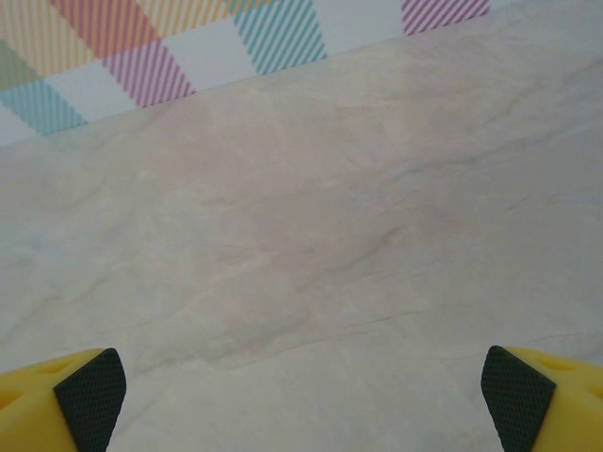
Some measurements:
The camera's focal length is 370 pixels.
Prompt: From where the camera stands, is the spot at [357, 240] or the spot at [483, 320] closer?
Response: spot at [483, 320]

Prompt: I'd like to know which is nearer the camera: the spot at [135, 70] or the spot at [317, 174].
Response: spot at [317, 174]

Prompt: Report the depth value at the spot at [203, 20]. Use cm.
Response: 39.7

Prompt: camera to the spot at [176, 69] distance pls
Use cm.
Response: 44.8

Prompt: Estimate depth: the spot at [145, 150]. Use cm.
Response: 44.9

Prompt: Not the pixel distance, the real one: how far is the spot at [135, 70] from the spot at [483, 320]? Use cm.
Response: 46.0

